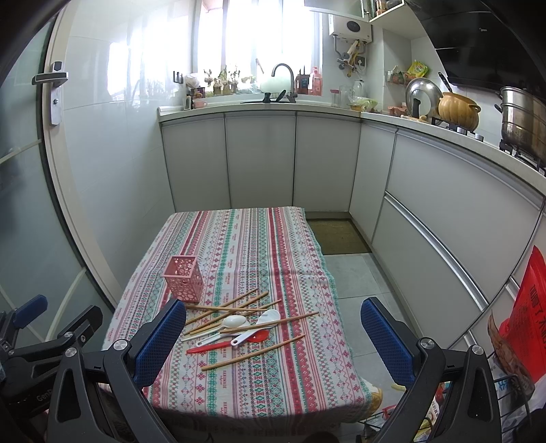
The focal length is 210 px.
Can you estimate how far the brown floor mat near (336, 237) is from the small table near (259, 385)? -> 111.2 centimetres
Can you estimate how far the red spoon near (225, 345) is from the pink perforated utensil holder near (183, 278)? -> 17.9 centimetres
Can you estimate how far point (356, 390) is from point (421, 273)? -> 56.4 centimetres
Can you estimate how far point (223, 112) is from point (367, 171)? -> 90.0 centimetres
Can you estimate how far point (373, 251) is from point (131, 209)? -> 129.5 centimetres
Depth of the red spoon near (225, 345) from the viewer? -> 41.0 centimetres
